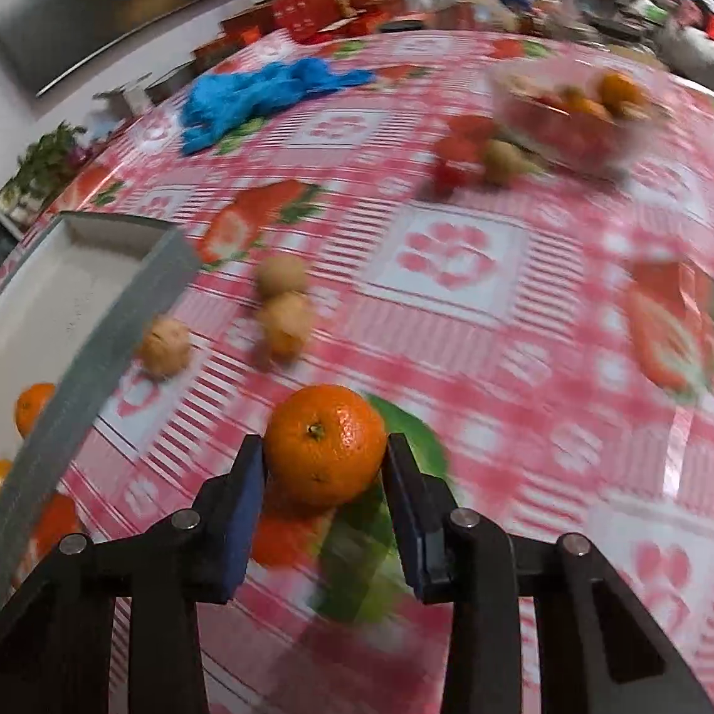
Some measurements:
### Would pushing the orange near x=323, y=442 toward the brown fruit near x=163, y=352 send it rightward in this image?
No

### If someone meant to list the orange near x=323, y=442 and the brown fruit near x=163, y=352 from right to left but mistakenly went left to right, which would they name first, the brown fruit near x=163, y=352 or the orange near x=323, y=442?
The brown fruit

